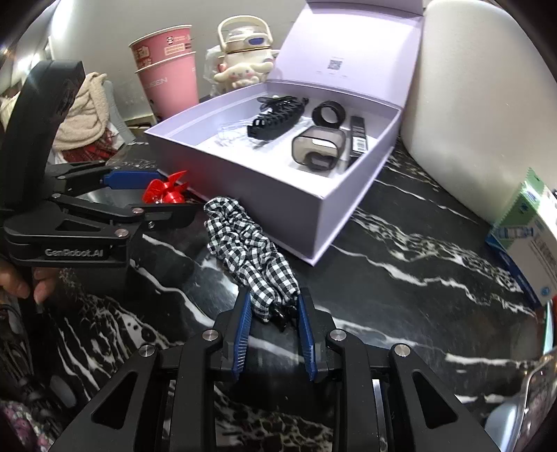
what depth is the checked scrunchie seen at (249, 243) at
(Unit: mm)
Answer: 134
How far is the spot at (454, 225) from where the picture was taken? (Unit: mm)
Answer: 158
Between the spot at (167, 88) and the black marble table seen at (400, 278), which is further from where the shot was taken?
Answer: spot at (167, 88)
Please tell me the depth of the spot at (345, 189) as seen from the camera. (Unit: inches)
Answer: 4.8
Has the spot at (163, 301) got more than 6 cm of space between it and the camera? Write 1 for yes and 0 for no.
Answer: 1
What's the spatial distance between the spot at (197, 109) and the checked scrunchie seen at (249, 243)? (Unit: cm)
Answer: 21.3
